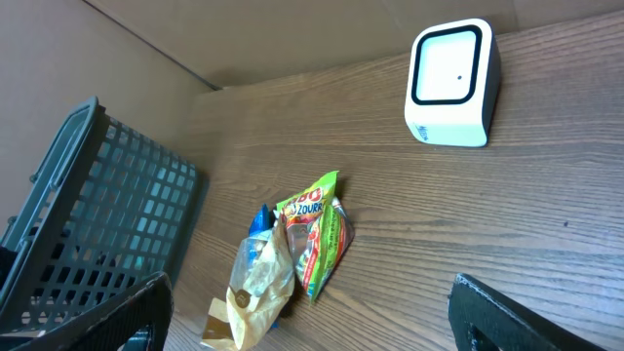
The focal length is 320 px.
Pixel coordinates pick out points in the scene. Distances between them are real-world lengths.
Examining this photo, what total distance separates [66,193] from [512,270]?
2.064 feet

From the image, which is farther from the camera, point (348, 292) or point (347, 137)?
point (347, 137)

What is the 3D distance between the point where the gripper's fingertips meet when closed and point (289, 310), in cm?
40.5

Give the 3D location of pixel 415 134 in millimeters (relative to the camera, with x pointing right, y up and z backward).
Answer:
(136, 51, -403)

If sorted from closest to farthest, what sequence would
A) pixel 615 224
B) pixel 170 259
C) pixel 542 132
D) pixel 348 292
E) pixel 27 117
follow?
1. pixel 615 224
2. pixel 542 132
3. pixel 348 292
4. pixel 170 259
5. pixel 27 117

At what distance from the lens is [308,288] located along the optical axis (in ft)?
1.405

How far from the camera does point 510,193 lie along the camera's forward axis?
0.333 meters

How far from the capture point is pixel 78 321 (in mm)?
65

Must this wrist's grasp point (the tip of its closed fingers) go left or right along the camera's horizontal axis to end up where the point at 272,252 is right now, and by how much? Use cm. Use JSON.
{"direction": "left", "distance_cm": 4.7}

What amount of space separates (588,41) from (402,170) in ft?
0.787

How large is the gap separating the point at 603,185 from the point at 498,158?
0.091 metres

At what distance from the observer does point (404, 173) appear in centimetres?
42.3

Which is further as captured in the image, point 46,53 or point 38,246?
point 46,53

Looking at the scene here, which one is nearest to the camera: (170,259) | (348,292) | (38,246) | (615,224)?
(615,224)

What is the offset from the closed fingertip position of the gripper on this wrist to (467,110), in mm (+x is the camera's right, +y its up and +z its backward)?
(168, 102, -238)

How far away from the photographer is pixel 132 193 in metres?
0.601

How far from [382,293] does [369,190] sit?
0.140 metres

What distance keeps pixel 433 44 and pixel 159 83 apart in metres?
0.874

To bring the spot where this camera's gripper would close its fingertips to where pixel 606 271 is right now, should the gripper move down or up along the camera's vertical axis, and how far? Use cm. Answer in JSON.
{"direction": "down", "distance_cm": 4.8}

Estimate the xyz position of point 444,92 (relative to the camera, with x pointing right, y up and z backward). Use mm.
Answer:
(150, 91, -351)

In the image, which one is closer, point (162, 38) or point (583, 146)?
point (583, 146)

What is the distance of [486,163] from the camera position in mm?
360

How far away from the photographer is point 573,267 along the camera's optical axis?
0.279 m

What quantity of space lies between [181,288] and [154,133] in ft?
1.713

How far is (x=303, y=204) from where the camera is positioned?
44.9 cm

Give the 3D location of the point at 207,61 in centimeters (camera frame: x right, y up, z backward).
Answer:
(-26.7, 29.4, -82.6)

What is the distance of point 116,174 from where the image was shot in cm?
57.7
